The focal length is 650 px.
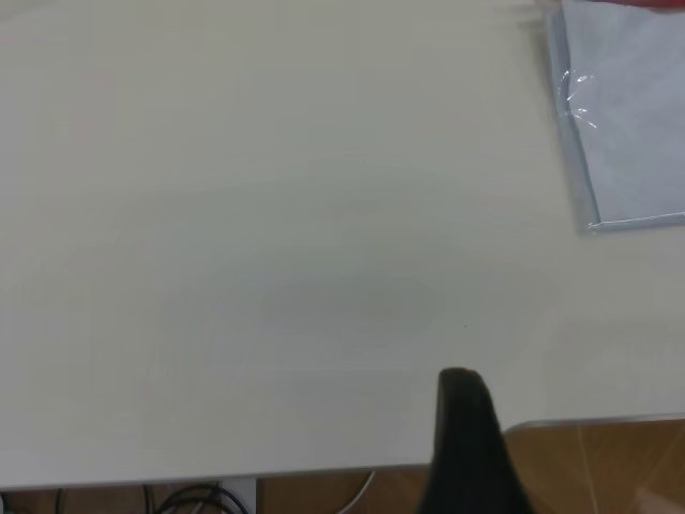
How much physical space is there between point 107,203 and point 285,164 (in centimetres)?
14.9

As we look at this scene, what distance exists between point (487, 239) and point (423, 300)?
0.075 meters

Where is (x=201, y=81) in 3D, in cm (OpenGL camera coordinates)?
(-13.4, 16.6, -59.7)

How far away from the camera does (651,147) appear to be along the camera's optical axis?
0.555 meters

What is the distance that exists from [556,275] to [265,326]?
227 millimetres

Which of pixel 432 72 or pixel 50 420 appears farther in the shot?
pixel 432 72

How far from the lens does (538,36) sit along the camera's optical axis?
0.615 metres

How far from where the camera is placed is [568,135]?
0.566m

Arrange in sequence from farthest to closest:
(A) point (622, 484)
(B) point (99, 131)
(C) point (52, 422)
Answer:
(A) point (622, 484) → (B) point (99, 131) → (C) point (52, 422)

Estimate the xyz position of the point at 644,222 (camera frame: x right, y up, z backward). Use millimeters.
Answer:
(236, 34, -530)

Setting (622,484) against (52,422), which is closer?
(52,422)

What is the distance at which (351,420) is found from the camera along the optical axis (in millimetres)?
463

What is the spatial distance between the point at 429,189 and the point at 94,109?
0.304m

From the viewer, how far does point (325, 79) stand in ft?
1.958

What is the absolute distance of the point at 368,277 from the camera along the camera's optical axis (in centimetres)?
51.2

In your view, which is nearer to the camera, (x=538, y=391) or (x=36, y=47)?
(x=538, y=391)

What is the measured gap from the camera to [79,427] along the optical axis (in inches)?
18.27

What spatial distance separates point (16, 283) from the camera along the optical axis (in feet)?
1.684

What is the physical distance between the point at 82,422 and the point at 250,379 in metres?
0.120

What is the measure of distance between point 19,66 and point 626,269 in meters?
0.558

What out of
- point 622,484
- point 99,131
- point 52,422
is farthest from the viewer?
point 622,484

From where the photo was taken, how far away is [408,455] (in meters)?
0.452

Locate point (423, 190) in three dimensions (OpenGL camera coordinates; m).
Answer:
(0.061, 0.062, -0.546)
